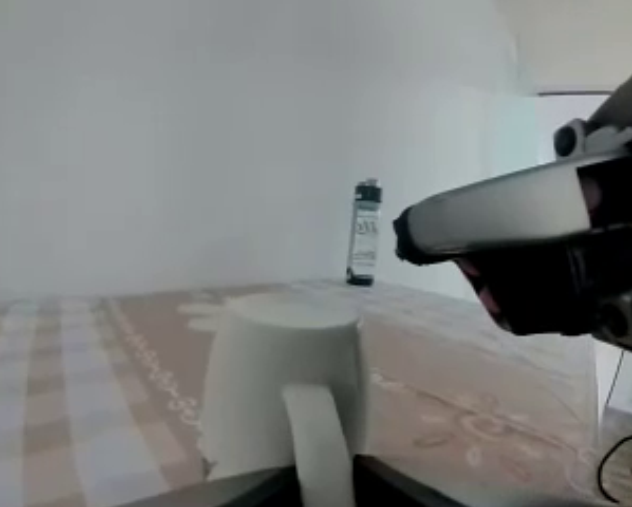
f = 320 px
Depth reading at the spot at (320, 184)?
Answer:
803 mm or so.
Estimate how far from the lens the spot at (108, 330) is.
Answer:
The camera is 327 mm from the spot at (108, 330).
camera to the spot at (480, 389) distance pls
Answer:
I'd estimate 253 mm.
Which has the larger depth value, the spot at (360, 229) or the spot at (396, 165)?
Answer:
Looks like the spot at (396, 165).
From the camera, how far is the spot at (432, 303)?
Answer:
Somewhere near 644 mm.
